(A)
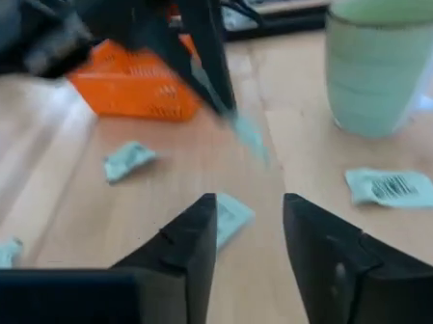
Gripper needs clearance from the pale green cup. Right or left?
Left
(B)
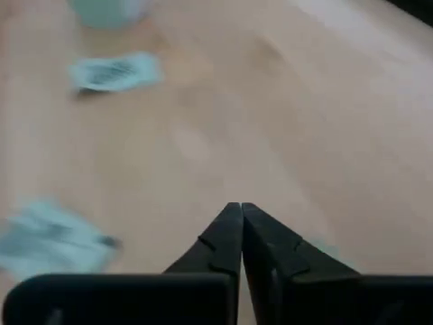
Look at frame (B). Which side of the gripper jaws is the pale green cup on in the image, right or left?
Left
